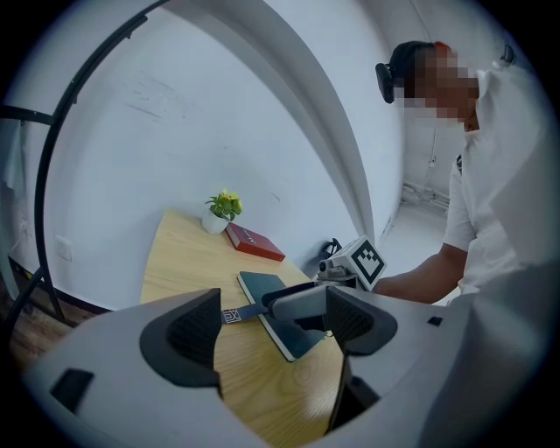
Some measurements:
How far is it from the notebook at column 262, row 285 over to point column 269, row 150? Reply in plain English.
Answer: The real-world distance between the notebook at column 262, row 285 and point column 269, row 150 is approximately 50.6 cm.
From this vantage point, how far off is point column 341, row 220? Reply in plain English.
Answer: The distance between the lens and point column 341, row 220 is 114.8 cm.
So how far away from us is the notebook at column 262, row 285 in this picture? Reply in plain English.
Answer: From where the picture was taken, the notebook at column 262, row 285 is about 29.3 cm away.
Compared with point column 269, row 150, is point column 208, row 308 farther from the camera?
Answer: No.
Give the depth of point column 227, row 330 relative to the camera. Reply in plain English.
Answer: Looking through the camera, point column 227, row 330 is about 15.1 cm away.
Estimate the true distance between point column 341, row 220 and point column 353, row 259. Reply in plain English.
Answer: The 3D distance between point column 341, row 220 and point column 353, row 259 comes to 109.8 cm.
